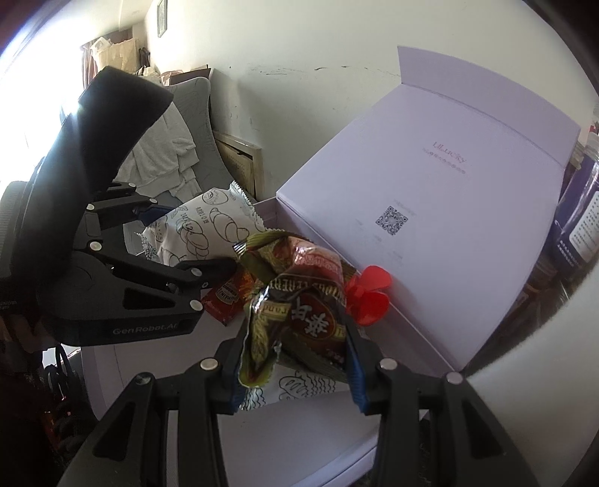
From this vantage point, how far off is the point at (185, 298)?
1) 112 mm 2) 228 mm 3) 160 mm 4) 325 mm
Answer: 1)
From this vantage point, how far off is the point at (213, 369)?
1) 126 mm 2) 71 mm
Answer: 2)
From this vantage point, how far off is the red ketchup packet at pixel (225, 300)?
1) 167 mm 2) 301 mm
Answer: 1)
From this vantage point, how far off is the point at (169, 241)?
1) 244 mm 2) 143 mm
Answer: 2)
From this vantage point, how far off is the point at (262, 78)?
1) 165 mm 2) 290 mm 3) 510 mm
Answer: 3)
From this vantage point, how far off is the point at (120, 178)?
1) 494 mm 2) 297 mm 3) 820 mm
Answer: 1)
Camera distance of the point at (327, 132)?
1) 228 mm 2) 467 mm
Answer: 2)
